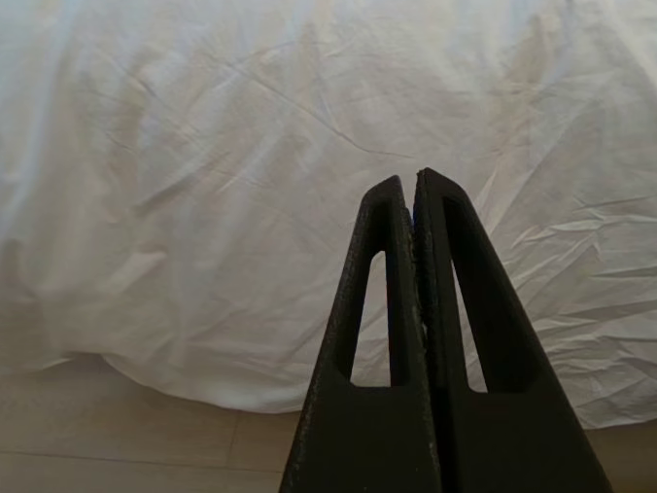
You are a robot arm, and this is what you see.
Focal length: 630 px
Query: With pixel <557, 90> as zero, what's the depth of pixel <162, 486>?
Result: 377 mm
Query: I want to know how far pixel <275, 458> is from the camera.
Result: 783 mm
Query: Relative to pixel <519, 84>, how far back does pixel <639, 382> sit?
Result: 107 mm
